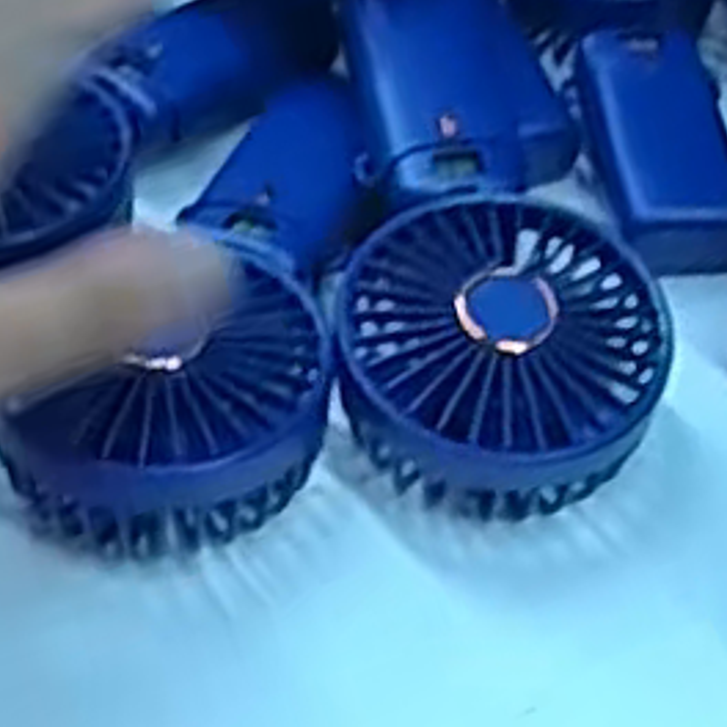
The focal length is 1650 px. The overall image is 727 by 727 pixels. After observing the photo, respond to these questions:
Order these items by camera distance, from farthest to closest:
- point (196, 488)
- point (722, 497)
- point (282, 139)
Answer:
point (282, 139) → point (722, 497) → point (196, 488)

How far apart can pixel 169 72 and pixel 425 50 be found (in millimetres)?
84

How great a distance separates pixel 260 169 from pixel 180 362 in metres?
0.095

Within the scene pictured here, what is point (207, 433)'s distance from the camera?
0.413 metres

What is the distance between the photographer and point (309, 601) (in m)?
0.417

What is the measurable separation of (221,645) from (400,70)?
17.9 cm

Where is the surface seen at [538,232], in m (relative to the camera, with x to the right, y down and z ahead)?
(0.049, -0.036, 0.456)

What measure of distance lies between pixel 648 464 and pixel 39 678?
0.169 metres

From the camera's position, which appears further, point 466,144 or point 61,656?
point 466,144

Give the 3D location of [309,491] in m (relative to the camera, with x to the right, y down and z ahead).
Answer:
(-0.014, 0.034, 0.439)

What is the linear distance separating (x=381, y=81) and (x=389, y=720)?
7.41 inches

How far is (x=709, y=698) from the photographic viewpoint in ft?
1.317

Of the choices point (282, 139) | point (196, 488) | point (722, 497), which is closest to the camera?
point (196, 488)

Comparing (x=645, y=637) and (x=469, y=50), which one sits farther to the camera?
(x=469, y=50)

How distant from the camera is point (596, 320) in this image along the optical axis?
430 millimetres

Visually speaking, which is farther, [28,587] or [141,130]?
[141,130]

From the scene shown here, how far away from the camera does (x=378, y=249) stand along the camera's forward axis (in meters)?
0.439

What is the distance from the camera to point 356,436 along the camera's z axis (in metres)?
0.447

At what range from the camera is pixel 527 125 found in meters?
0.512

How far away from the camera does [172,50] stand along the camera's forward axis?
52.8 cm

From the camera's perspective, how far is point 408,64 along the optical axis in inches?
19.19

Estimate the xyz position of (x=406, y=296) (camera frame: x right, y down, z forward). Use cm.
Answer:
(1.1, -1.8, 43.7)

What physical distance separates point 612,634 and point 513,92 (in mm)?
180
